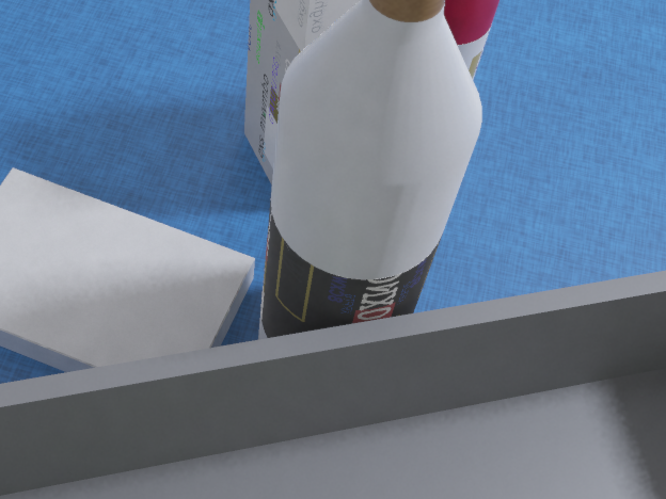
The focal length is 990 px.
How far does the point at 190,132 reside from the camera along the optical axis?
698 millimetres

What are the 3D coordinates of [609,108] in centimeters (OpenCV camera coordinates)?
(21.0, -10.7, 75.2)

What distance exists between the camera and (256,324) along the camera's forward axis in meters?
0.624

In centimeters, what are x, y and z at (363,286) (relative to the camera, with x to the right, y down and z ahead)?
(1.5, 1.8, 47.4)

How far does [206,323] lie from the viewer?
0.591 metres

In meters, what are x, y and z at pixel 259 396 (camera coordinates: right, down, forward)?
(-0.038, 0.077, 0.515)

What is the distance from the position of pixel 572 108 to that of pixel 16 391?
18.56 inches

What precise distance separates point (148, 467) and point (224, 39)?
13.38 inches

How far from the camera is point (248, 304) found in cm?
63.1

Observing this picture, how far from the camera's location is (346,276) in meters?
0.467

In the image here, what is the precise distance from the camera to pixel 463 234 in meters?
0.677

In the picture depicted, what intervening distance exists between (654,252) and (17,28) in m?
0.490

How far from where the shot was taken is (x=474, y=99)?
0.417 meters

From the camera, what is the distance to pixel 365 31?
37.7 cm

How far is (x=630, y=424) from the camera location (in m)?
0.611
